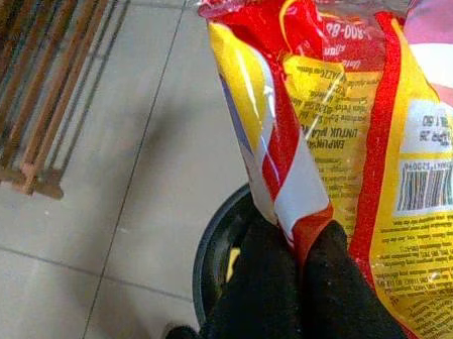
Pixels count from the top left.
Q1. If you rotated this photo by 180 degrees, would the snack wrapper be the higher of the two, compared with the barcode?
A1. no

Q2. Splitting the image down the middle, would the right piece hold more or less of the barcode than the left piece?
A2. more

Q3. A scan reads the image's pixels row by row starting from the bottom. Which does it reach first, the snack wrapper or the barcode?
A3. the barcode

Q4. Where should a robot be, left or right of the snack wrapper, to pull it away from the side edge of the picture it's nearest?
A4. left

